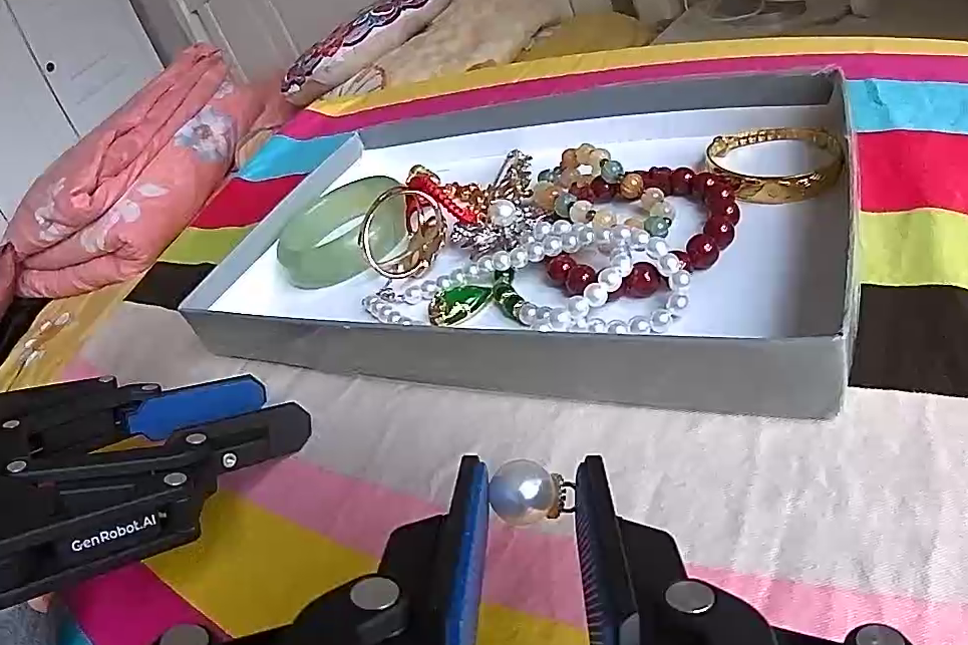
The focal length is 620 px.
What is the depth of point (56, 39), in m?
1.548
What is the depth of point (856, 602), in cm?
11.6
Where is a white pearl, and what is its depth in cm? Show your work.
Pixel: (523, 490)
Edges: (523, 459), (523, 524)
Size in pixels = 524 - 459 = 65 px
True size ≈ 1.3 cm
Distance from the camera = focal length · true size / size in pixels = 620 · 1.3 / 65 = 12.4 cm
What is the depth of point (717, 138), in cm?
26.1
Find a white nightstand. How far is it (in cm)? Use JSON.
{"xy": [913, 14], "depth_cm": 67.3}
